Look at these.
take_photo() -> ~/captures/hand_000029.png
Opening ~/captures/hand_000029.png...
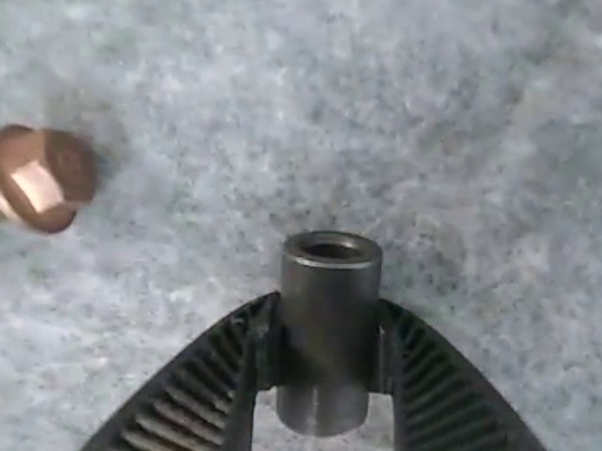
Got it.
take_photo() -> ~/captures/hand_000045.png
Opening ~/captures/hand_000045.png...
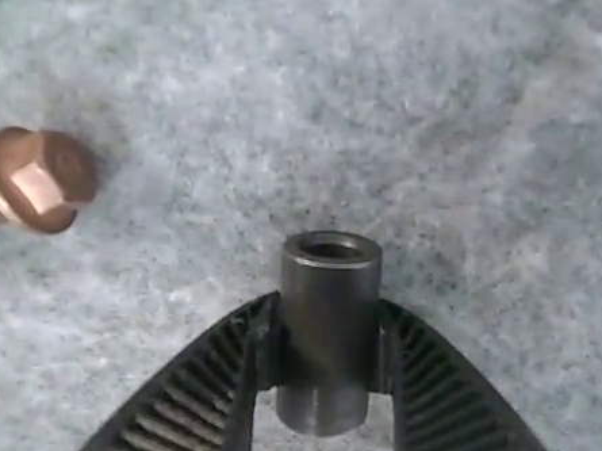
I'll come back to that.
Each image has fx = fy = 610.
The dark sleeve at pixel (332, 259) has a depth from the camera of 10.7 centimeters.
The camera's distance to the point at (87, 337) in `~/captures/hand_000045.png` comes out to 13.4 centimeters.
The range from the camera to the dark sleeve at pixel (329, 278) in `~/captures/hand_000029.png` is 10.6 centimeters.
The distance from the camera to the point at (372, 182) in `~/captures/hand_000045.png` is 11.8 centimeters.
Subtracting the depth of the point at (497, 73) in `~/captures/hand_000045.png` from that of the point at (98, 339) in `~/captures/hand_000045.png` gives 2.4 centimeters.
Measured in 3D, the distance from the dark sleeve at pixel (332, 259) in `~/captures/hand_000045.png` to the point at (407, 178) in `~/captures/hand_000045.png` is 2.4 centimeters.
